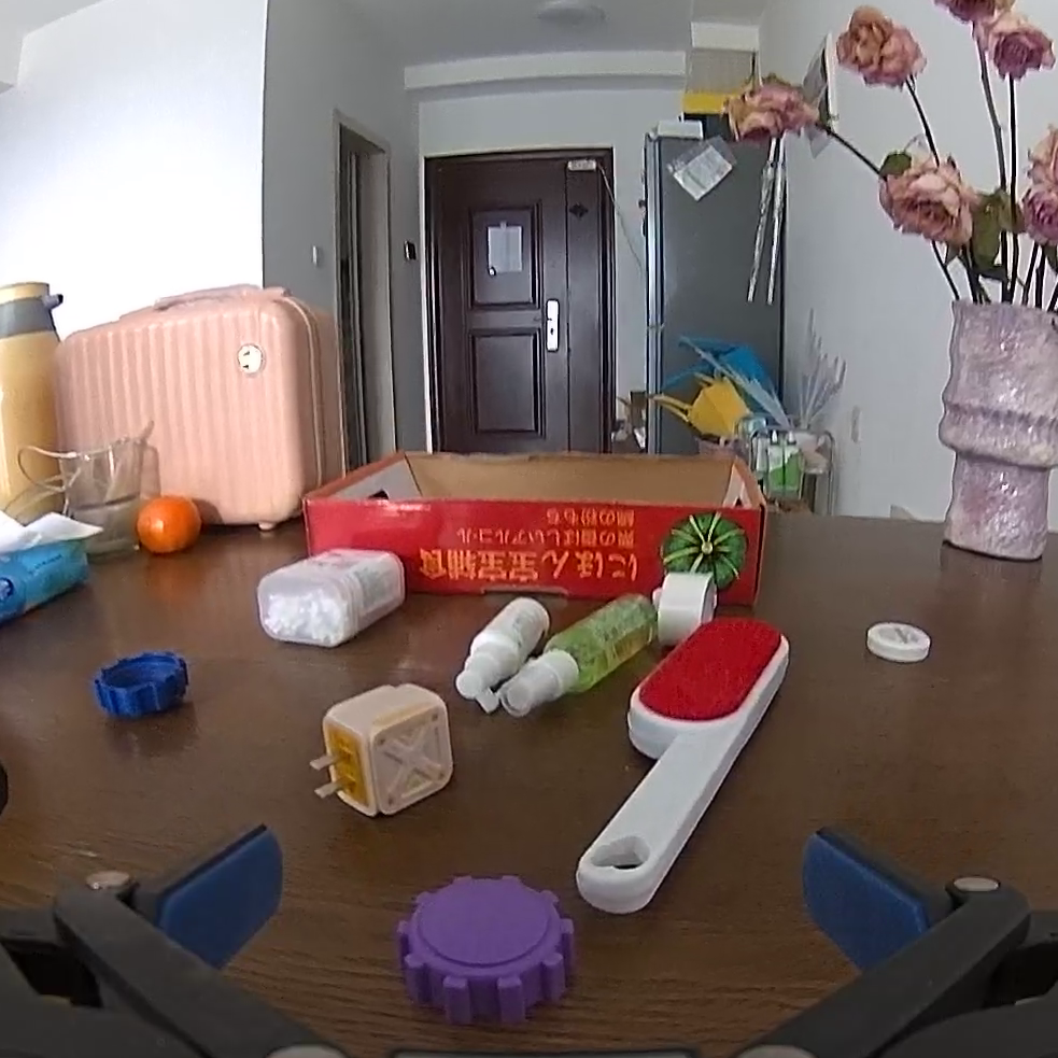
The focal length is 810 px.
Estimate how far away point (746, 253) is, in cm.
286.0
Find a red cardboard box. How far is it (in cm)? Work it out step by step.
Pixel: (569, 524)
Edge pixels: (304, 517), (762, 531)
Span in pixels = sqrt((762 - 304)**2 + (531 - 517)**2) = 458 px
True span ~ 32.2 cm
Distance = focal length * true span / span in pixels = 810 * 32.2 / 458 = 56.9 cm
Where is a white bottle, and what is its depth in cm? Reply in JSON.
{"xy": [516, 631], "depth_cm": 43.4}
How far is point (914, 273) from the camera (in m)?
1.41
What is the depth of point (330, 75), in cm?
293.5
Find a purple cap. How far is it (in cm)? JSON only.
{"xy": [485, 947], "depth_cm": 22.1}
